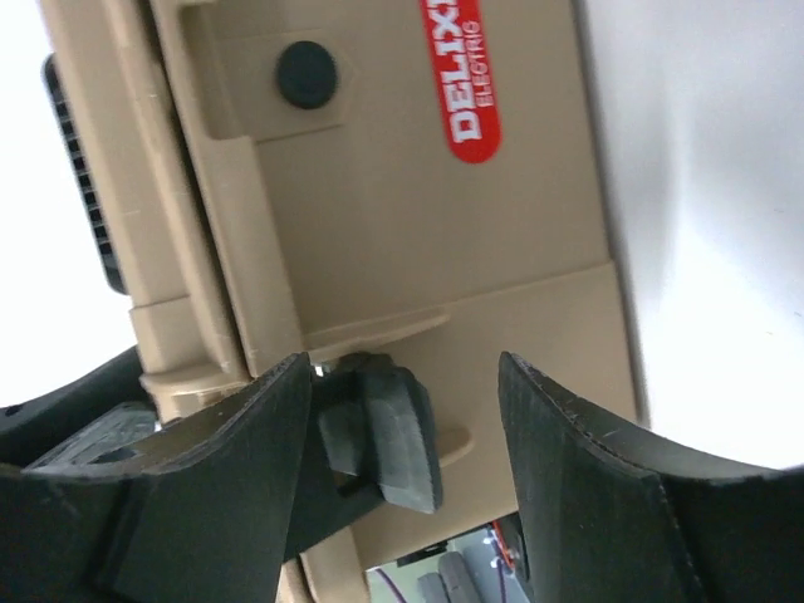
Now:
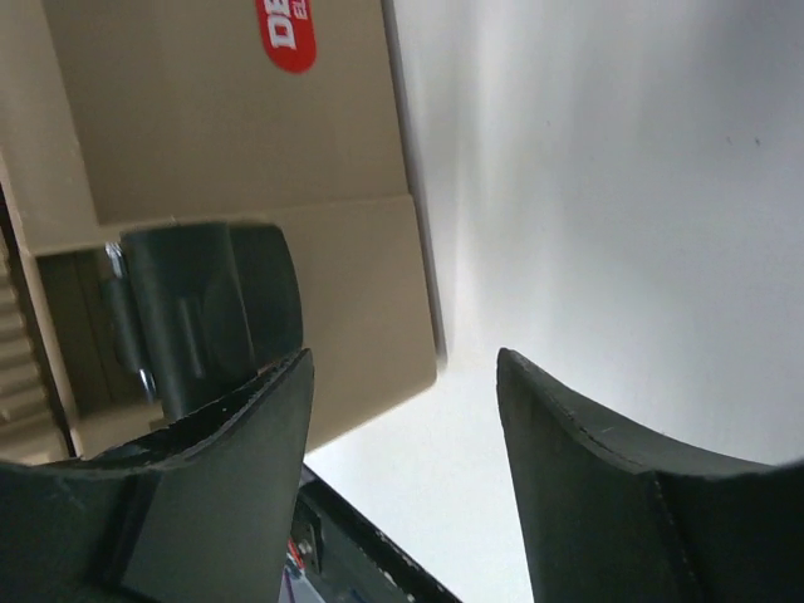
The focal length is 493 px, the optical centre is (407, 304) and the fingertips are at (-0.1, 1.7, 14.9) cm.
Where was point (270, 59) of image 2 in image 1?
[454, 155]
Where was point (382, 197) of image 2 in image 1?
[577, 270]
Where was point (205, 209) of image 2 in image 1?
[400, 304]
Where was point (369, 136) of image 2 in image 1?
[562, 207]
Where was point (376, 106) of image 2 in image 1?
[570, 172]
